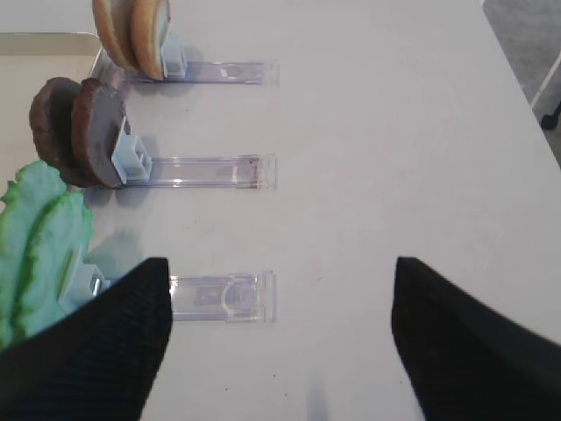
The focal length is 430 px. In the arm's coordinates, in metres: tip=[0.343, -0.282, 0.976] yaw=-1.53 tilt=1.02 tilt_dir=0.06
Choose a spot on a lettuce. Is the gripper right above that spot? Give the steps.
Lettuce: at (35, 236)
Where the gripper would land: (284, 411)
Error right in the picture ≈ -0.129 m
Error up in the picture ≈ 0.064 m
Picture right, in the arm's axes = (cos(yaw), sin(yaw)) = (cos(-1.53), sin(-1.53)) = (0.041, -0.999)
Picture up, in the arm's axes = (-sin(yaw), cos(yaw)) = (0.999, 0.041)
Move = error right * picture right + error up * picture up = -0.129 * (0.041, -0.999) + 0.064 * (0.999, 0.041) = (0.059, 0.131) m
Goal = tip + move = (0.343, -0.282) + (0.059, 0.131) = (0.402, -0.151) m
Distance to move = sqrt(0.059^2 + 0.131^2) = 0.144 m
Lined up (within 0.02 m)? 0.144 >= 0.02, so no
